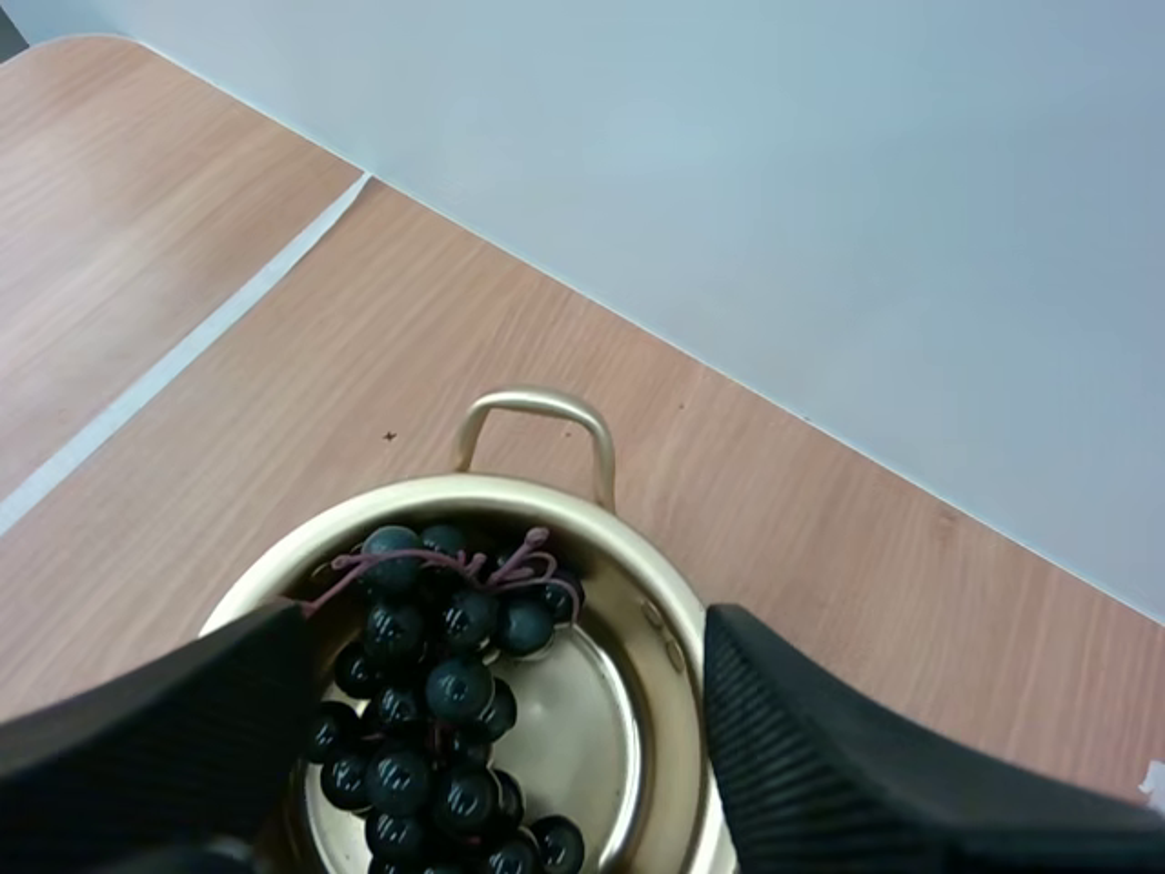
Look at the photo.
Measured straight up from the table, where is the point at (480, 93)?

around 89 mm

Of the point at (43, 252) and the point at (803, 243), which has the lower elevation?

the point at (43, 252)

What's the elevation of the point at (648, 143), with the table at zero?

around 106 mm

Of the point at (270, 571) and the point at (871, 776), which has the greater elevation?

the point at (871, 776)

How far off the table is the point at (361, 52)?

around 78 mm

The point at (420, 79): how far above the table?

around 80 mm

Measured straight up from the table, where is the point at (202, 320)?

around 0 mm

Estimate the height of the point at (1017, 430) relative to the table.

around 64 mm

